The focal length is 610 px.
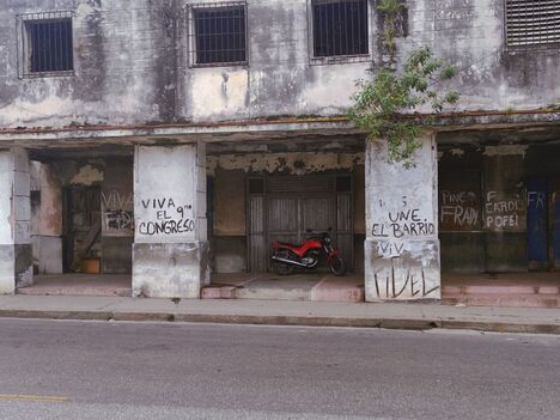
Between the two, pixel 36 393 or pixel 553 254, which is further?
pixel 553 254

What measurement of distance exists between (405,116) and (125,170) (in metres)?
8.21

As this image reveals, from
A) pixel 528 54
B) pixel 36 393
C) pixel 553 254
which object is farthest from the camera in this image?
pixel 553 254

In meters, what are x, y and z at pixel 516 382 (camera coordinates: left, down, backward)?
(-2.44, 1.78, -6.18)

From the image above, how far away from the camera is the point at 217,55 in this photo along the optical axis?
12607 mm

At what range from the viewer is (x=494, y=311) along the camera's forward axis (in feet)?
34.9

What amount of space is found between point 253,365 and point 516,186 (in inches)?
382

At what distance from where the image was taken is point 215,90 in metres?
12.4

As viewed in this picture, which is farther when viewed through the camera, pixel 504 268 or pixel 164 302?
pixel 504 268

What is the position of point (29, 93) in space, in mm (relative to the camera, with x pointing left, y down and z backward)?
(5292, -2456, -13278)

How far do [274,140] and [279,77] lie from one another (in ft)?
5.08

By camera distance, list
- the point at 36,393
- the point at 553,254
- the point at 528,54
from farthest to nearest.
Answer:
1. the point at 553,254
2. the point at 528,54
3. the point at 36,393

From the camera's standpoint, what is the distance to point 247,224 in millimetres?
15735

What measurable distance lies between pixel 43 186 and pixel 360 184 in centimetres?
851

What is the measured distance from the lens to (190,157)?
1277 centimetres

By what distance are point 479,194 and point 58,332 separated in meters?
9.83

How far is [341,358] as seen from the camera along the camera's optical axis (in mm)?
7453

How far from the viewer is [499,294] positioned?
38.6 feet

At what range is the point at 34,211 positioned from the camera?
1691cm

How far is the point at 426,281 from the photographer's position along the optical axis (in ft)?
37.9

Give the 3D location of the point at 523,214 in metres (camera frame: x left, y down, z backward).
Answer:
(-5.82, 0.11, -14.30)

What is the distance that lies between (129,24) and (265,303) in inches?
249

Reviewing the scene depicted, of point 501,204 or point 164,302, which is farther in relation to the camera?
point 501,204
